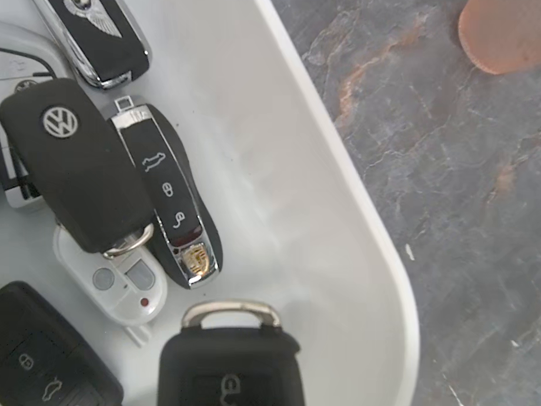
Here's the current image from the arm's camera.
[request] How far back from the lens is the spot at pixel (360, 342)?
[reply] about 15.5 centimetres
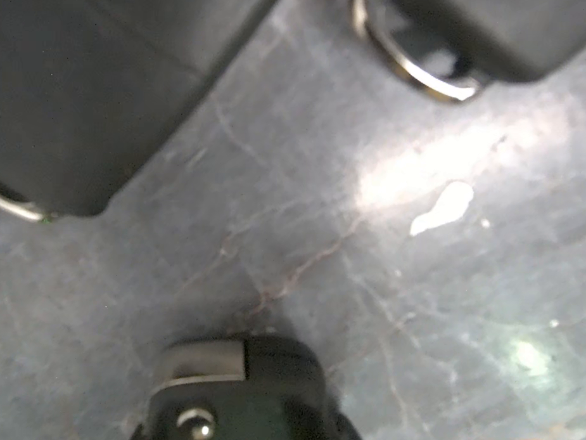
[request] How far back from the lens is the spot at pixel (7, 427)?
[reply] about 9.0 centimetres
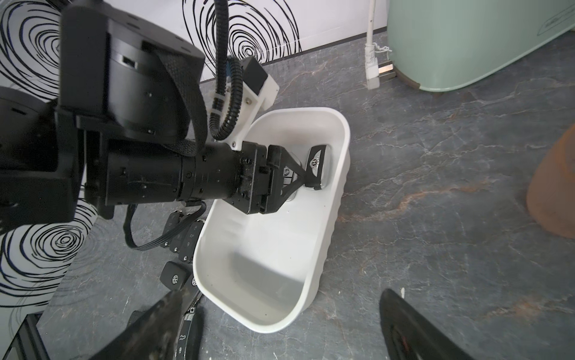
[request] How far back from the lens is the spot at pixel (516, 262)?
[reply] about 17.3 centimetres
